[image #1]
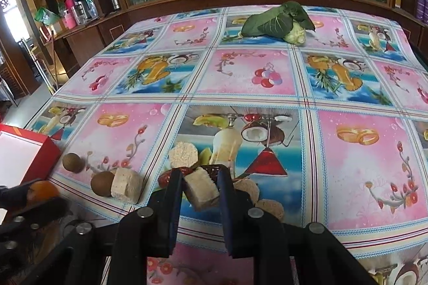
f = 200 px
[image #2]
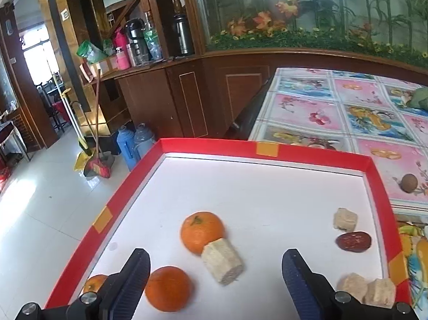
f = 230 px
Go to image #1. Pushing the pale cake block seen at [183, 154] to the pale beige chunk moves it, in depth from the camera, closer
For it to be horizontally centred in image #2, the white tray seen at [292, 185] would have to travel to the left.
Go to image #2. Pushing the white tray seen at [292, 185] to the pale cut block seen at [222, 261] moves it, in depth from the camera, closer
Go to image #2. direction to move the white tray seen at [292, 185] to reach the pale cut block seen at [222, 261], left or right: left
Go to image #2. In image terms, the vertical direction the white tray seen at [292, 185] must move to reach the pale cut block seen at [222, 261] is down.
